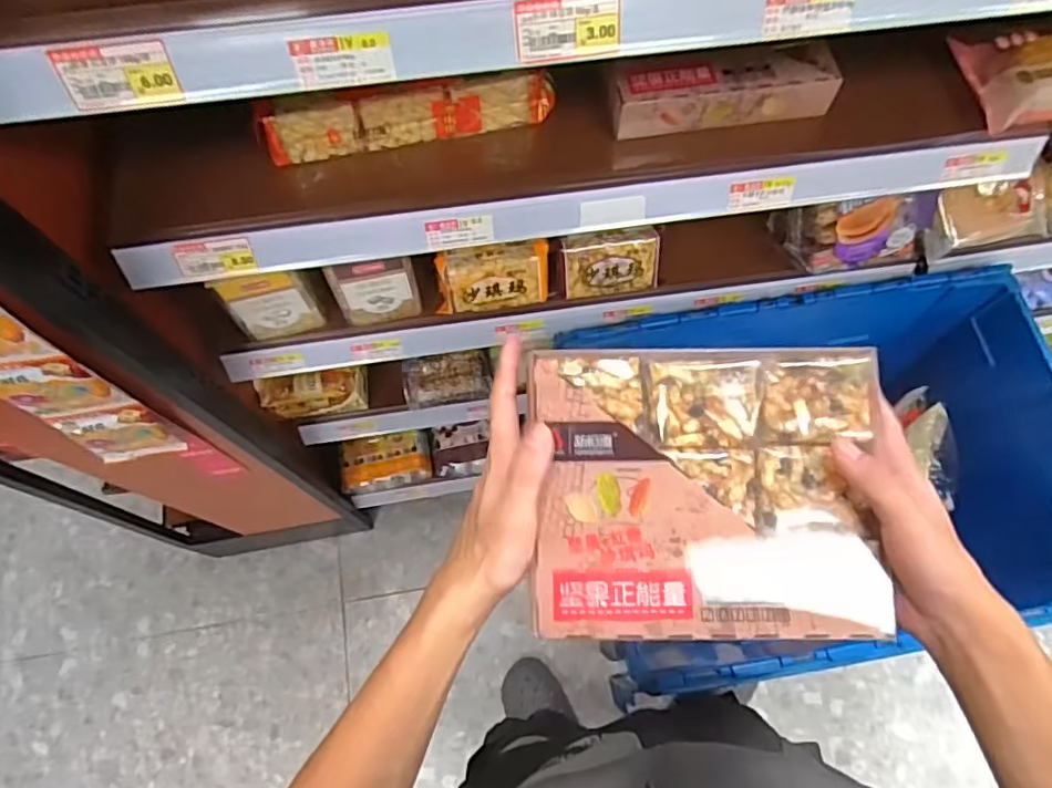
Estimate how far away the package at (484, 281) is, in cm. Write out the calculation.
Edge pixels: (438, 284), (548, 271)
Actual span ≈ 13.3 cm
Apparent span = √((548 − 438)² + (284 − 271)²) = 111 px
Focal length ≈ 650 px
Distance from the camera = focal length × actual span ÷ apparent span = 650 × 13.3 ÷ 111 = 77.9 cm
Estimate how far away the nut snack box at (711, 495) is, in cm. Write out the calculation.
Edge pixels: (533, 589), (894, 591)
Actual span ≈ 21.6 cm
Apparent span = √((894 − 533)² + (591 − 589)²) = 361 px
Distance from the camera = focal length × actual span ÷ apparent span = 650 × 21.6 ÷ 361 = 38.9 cm
